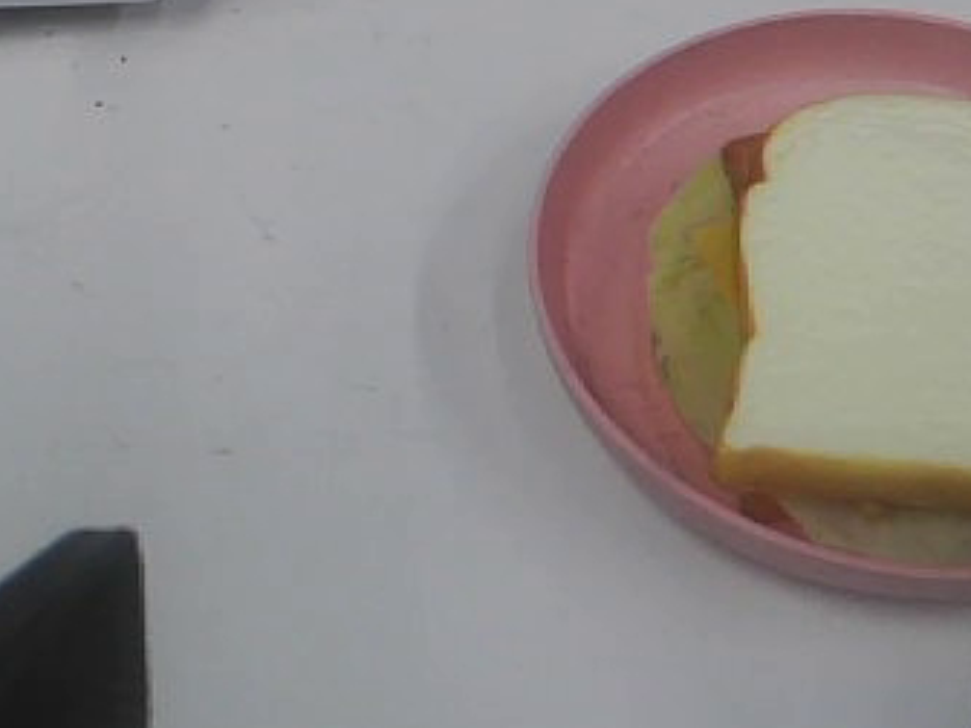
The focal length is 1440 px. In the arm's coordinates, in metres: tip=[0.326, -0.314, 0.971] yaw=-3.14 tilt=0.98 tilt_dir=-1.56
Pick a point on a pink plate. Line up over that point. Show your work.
Pink plate: pixel (599, 238)
Spot straight below the gripper: below the picture
Error right in the picture ≈ 0.014 m
Error up in the picture ≈ 0.221 m
Picture right, in the arm's axes = (cos(yaw), sin(yaw)) = (cos(-3.14), sin(-3.14)) = (-1.000, -0.002)
Picture up, in the arm's axes = (-sin(yaw), cos(yaw)) = (0.002, -1.000)
Move = error right × picture right + error up × picture up = 0.014 × (-1.000, -0.002) + 0.221 × (0.002, -1.000) = (-0.014, -0.221) m
Target = tip + move = (0.326, -0.314) + (-0.014, -0.221) = (0.312, -0.535) m
Length of the move = √((-0.014)² + (-0.221)²) = 0.221 m
Already lined up (within 0.02 m)? 0.221 ≥ 0.02, so no
